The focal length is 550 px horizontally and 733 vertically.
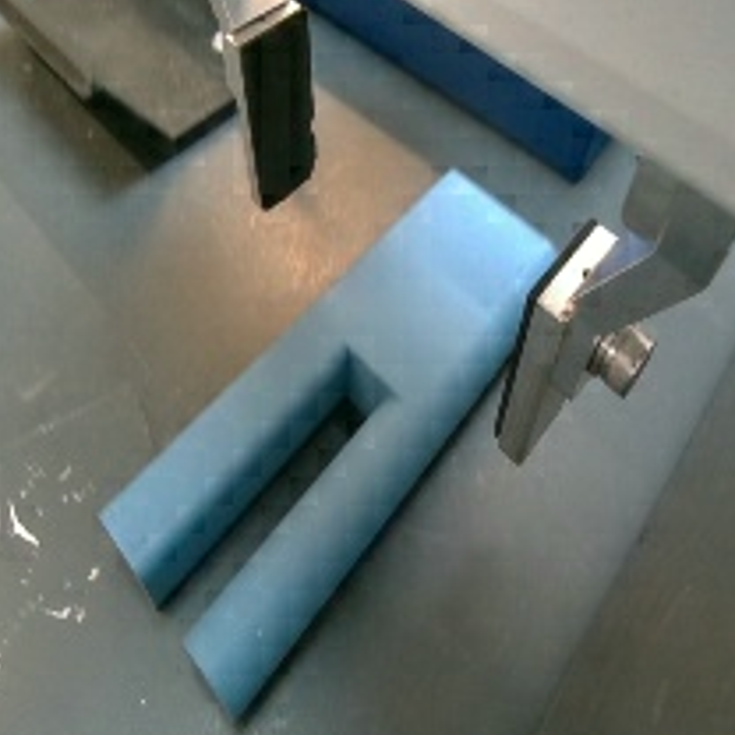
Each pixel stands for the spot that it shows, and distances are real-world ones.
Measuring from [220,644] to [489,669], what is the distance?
0.070m

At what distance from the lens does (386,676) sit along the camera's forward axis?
0.142m

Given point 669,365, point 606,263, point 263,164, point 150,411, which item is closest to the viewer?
point 606,263

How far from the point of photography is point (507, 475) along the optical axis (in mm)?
172

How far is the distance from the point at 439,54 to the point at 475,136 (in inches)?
1.29

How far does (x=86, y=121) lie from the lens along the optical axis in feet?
0.796

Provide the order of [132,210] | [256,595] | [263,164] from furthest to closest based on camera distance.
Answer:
1. [132,210]
2. [263,164]
3. [256,595]

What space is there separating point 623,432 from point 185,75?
21.4 centimetres

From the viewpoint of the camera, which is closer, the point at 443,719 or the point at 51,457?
the point at 443,719

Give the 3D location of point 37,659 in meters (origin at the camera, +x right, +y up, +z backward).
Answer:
(-0.086, -0.057, -0.139)

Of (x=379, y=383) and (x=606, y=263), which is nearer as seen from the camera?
(x=606, y=263)

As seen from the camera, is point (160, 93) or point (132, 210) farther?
point (160, 93)

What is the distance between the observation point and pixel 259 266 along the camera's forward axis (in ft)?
0.682

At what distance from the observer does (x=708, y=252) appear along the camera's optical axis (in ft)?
0.281

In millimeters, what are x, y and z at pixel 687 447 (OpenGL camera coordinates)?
(100, -19, -171)

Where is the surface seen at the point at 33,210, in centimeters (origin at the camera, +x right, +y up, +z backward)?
(-13.1, 4.6, -21.5)

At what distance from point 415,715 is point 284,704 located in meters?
0.033

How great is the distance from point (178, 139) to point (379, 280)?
0.360ft

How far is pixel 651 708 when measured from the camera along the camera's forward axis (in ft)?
0.388

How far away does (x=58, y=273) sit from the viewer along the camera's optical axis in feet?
0.658

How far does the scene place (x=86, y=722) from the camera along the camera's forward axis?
0.133 meters

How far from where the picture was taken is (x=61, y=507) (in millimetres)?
159

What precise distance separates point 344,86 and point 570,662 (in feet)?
0.688
